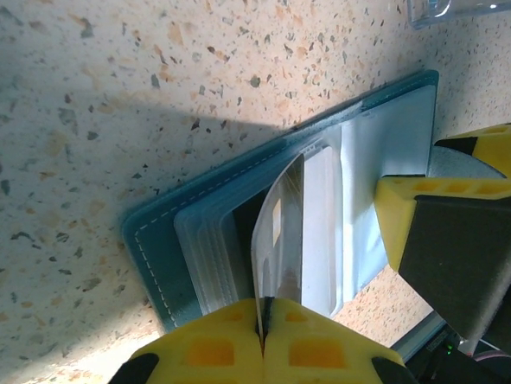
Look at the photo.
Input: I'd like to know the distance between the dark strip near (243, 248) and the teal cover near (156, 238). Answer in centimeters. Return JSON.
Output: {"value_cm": 2.9}
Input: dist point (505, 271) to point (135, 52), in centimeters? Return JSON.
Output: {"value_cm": 12.4}
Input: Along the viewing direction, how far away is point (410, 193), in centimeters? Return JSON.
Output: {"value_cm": 13.0}
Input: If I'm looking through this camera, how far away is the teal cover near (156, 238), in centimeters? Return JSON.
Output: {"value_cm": 9.1}
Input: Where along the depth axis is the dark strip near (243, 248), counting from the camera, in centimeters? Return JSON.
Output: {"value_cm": 10.7}
